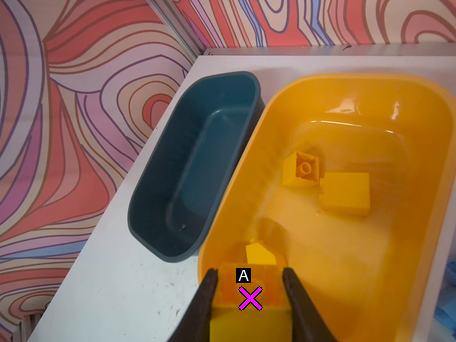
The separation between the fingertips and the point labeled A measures 2 cm.
